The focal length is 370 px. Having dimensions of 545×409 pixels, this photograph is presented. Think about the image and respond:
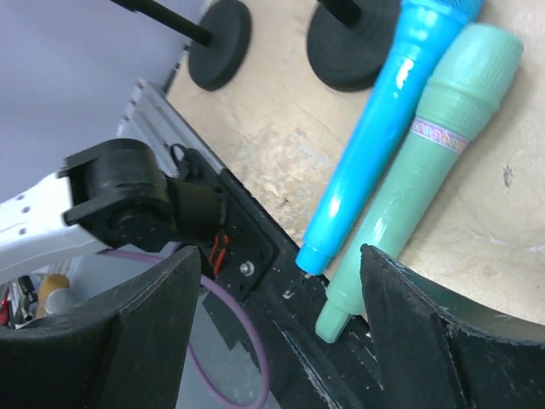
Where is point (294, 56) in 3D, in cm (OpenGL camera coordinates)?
(2.2, 14.7, -37.0)

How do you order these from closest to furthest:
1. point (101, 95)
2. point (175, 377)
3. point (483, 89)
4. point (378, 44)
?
point (175, 377) → point (483, 89) → point (378, 44) → point (101, 95)

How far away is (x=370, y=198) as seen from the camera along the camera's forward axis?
11.32 inches

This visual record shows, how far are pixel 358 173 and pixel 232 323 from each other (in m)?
0.20

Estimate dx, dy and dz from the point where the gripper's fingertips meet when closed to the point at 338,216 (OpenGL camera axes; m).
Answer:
(0.048, 0.019, -0.132)

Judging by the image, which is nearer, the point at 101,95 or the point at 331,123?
the point at 331,123

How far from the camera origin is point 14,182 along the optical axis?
56.5 centimetres

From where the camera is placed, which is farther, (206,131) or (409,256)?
(206,131)

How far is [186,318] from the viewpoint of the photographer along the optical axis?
0.398 ft

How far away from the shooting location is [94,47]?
0.52 meters

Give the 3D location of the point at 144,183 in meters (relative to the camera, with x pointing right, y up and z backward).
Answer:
(-0.104, 0.017, -0.302)

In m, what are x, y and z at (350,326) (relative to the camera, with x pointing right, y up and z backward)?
(0.060, -0.094, -0.283)

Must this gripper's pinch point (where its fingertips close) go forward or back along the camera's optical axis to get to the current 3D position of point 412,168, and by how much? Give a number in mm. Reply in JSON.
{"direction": "forward", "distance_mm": 86}

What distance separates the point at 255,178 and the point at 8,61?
36.6 cm

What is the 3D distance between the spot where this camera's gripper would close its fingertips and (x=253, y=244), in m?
0.21

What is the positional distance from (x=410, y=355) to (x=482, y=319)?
23 millimetres

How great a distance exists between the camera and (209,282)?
14.59 inches

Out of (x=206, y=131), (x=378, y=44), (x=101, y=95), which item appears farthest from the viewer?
(x=101, y=95)

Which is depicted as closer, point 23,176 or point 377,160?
point 377,160

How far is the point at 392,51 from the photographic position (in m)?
0.25

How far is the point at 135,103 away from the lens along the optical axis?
0.59 meters

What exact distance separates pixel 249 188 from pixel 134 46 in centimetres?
31.6

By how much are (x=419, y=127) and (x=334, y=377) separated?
19.7 centimetres

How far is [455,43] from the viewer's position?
21.8cm

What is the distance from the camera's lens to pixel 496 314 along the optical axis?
7.7 cm

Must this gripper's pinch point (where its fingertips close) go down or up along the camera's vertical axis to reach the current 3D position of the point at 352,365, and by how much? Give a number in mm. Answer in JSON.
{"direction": "down", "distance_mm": 94}

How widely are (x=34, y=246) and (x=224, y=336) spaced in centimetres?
19.1
